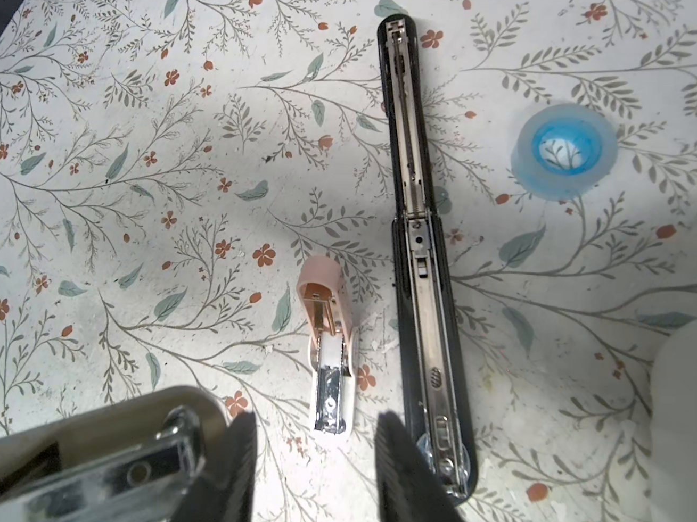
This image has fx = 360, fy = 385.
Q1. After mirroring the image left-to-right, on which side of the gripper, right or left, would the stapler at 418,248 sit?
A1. left

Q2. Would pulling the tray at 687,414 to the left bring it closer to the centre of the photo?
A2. yes

